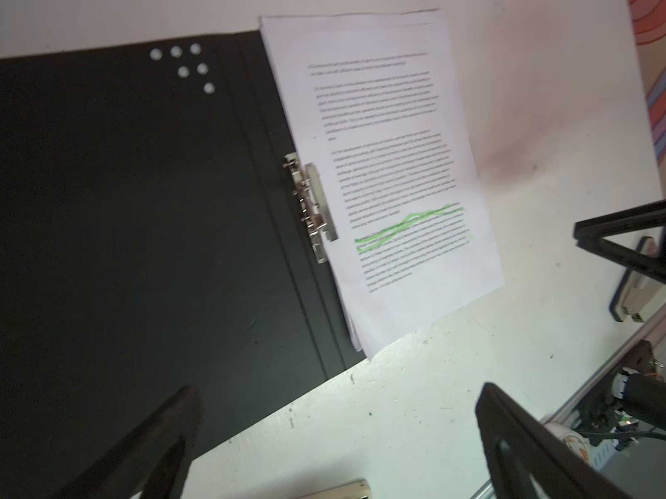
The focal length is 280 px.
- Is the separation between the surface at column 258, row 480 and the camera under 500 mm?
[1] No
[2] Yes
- 2
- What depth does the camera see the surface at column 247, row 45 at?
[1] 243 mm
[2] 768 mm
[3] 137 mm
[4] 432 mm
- 1
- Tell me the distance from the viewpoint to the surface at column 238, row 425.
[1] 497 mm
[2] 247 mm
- 2
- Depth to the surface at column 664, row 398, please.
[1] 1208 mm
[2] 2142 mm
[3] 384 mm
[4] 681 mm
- 3
